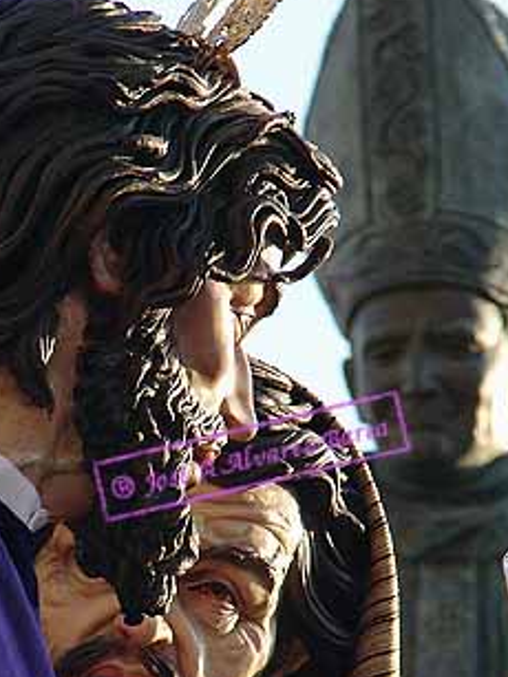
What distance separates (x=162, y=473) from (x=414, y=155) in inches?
369

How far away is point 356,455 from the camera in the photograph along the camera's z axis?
8.87 metres

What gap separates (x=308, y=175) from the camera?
6862mm

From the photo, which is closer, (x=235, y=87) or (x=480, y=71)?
(x=235, y=87)

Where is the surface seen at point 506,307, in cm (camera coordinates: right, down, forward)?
(61, -8, 1562)

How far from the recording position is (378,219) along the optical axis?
15.7 meters

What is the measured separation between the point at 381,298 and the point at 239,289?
8760mm

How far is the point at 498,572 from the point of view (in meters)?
15.0

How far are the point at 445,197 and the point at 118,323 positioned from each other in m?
9.22

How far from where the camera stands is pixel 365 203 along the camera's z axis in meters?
15.8

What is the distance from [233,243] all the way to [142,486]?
1.01 feet

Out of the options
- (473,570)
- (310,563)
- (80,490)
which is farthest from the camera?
(473,570)

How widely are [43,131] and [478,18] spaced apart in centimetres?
965

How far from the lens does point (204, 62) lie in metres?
6.85

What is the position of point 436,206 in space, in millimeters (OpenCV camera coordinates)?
(446, -324, 15720)

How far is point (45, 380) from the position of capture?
637 centimetres

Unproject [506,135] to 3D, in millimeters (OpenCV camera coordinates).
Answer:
(626, -503, 15914)

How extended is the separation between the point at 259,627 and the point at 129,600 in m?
2.31

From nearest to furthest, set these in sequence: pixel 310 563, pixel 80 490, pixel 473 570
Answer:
pixel 80 490
pixel 310 563
pixel 473 570

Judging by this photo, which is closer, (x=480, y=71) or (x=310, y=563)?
(x=310, y=563)

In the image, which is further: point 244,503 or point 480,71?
point 480,71

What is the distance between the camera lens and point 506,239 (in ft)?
51.7

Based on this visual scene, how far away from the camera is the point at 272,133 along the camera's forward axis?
6780 mm
